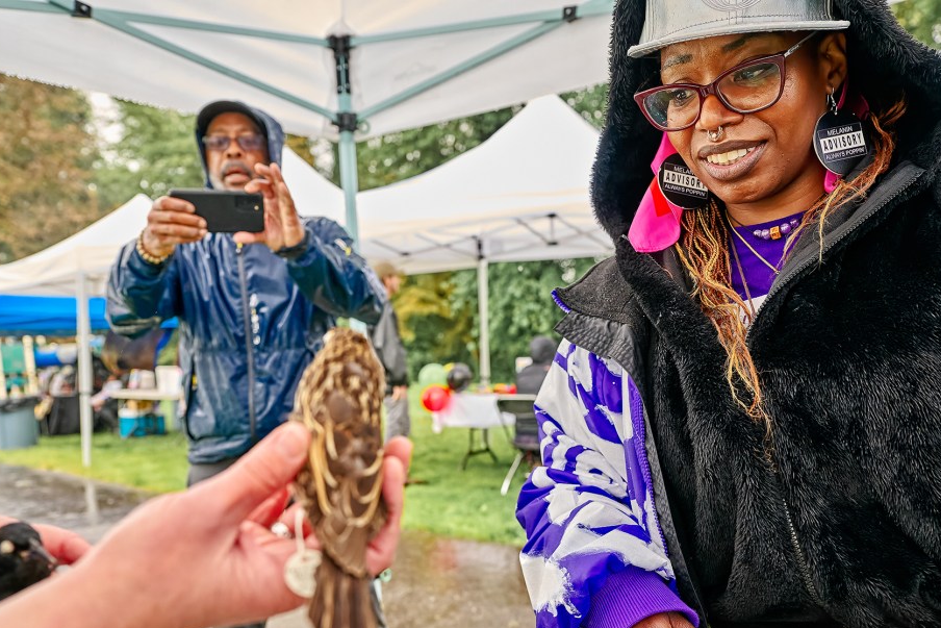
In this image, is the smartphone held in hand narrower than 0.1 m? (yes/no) yes
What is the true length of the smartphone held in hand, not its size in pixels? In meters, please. about 0.14 m
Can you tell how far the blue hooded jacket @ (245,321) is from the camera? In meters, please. about 1.38 m
